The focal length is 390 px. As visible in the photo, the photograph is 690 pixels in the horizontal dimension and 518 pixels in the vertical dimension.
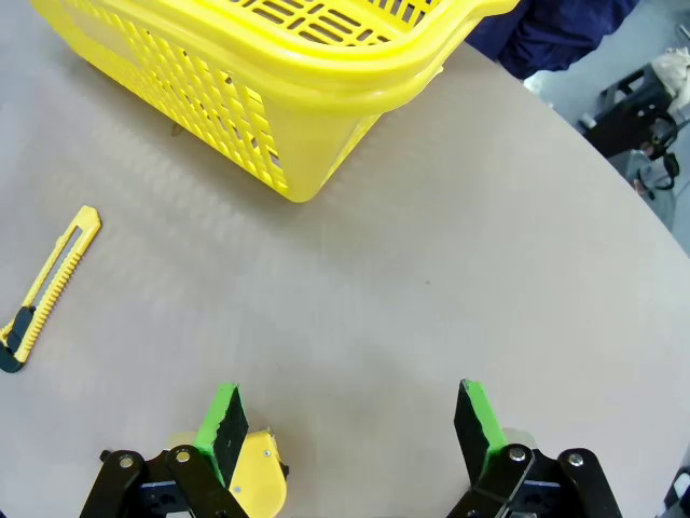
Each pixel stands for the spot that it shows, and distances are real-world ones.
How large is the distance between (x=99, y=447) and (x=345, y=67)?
0.278 m

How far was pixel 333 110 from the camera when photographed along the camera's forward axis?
8.5 cm

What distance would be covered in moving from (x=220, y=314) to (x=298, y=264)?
61 mm

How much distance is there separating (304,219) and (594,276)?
24.9cm

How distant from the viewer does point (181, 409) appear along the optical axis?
230 millimetres

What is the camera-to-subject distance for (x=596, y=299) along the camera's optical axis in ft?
0.943

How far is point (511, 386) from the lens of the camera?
0.862 feet

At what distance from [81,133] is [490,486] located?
1.135ft

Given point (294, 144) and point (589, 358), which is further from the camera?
point (589, 358)

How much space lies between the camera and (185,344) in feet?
0.783

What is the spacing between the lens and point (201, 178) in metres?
0.261

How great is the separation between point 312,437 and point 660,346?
0.339 metres

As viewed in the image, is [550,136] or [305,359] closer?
[305,359]

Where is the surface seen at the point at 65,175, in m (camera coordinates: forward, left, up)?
(0.247, 0.221, 0.073)

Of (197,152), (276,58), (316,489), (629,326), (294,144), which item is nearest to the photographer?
(276,58)

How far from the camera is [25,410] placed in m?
0.208

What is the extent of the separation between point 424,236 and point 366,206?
0.153 ft

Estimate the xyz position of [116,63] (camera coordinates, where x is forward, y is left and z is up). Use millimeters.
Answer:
(201, 150, 134)

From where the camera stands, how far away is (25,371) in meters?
0.214

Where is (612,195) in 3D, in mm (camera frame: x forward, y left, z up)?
(311, -258, 69)

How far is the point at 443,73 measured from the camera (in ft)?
1.006

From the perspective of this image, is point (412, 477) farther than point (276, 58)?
Yes

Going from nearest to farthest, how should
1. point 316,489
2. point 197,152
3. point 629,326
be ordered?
point 316,489, point 197,152, point 629,326
